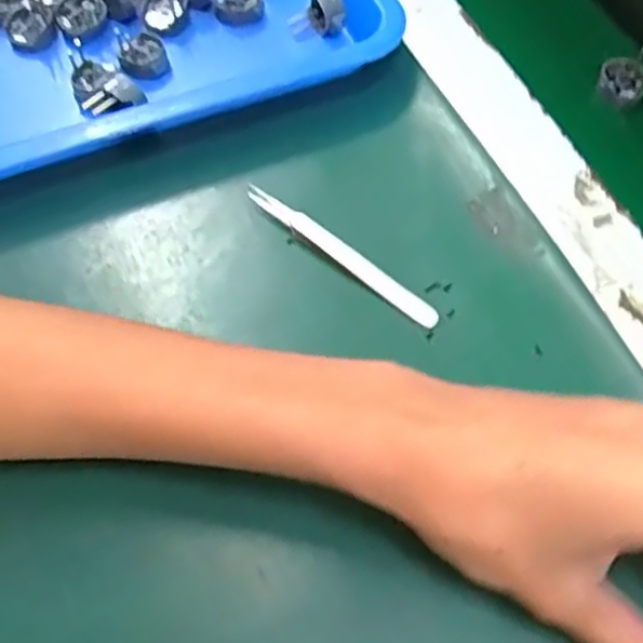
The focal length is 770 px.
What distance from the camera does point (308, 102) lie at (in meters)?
0.425

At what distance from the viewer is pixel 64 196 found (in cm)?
40.2

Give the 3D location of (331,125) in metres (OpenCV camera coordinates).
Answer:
(0.006, -0.109, 0.417)

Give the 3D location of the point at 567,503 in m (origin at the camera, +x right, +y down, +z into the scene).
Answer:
(0.075, 0.054, 0.236)

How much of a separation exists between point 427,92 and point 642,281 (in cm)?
15.4

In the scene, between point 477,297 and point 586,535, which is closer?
point 586,535

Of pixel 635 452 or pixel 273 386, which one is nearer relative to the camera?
pixel 635 452

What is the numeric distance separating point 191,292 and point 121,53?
0.528ft

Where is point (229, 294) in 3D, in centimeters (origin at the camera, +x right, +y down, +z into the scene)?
(-4.3, -1.4, 36.7)

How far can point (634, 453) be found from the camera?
23.8cm

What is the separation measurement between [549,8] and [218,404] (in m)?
0.411

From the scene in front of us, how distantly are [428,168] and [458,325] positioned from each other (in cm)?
9.0

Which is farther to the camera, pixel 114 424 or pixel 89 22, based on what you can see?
pixel 89 22

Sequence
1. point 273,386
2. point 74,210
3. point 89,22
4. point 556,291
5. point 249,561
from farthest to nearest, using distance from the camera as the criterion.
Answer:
point 89,22 > point 74,210 > point 556,291 > point 249,561 > point 273,386

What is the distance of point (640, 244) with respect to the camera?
377mm

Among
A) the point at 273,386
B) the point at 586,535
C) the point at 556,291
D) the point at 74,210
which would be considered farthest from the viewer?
the point at 74,210

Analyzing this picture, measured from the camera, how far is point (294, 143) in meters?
0.413

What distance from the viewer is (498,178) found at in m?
0.387

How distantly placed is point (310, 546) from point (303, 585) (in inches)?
0.57

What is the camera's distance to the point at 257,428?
0.259 metres

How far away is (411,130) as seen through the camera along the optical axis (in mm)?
405

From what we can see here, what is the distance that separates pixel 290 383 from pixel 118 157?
200mm

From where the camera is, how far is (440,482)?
0.814ft
